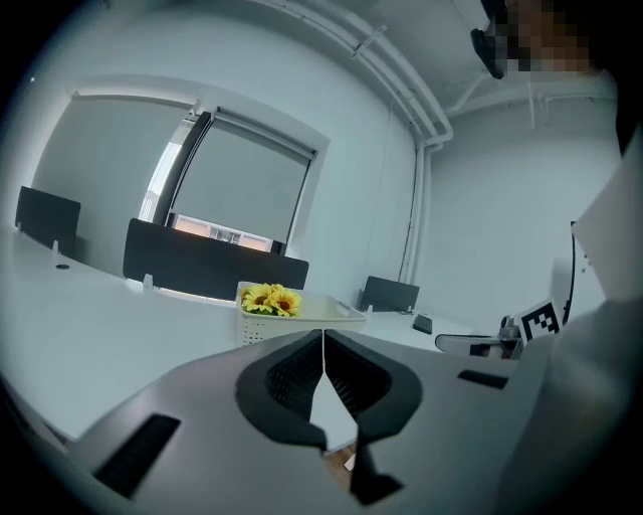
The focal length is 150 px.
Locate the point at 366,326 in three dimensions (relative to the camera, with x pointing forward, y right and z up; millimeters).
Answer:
(718, 229, -350)

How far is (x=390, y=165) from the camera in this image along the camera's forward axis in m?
1.143

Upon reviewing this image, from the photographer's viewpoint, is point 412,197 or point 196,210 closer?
point 196,210

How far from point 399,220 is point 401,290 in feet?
2.014

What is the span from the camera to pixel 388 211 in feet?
3.812

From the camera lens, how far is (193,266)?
47.4cm

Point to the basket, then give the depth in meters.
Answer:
(302, 321), 0.314 meters

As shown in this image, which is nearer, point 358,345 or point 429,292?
point 358,345

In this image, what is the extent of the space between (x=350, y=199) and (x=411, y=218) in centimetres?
82.0

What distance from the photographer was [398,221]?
4.118ft

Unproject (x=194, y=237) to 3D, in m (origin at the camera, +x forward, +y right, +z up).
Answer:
(0.467, -0.471, 0.074)

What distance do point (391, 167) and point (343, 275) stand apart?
1.037m

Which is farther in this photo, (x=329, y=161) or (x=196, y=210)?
(x=329, y=161)

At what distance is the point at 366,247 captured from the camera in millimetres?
1057

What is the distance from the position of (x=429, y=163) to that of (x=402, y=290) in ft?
5.198

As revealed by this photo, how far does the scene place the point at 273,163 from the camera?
836mm

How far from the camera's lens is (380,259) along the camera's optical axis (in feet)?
3.810

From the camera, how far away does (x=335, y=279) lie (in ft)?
3.067
